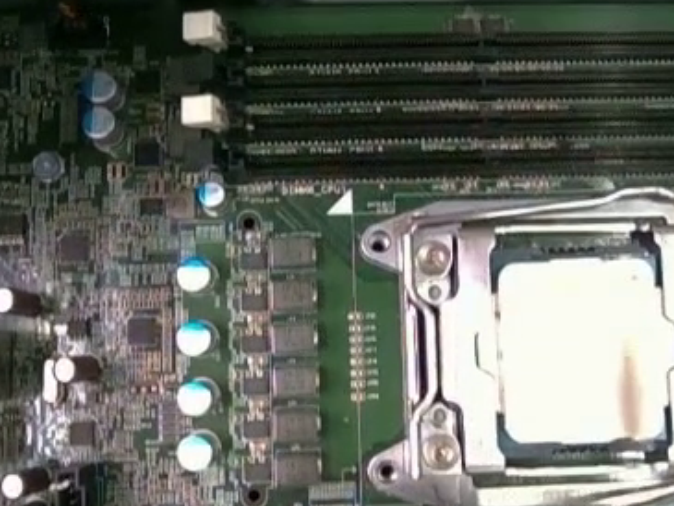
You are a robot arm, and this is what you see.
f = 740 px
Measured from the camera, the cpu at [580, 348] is 6.8 inches away.
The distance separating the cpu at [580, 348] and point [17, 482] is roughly 5.3 inches.
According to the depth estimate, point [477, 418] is 6.8 inches from the camera.
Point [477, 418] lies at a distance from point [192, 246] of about 3.2 inches.
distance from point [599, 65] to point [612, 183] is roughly 1.2 inches
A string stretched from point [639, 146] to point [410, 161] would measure 2.3 inches.
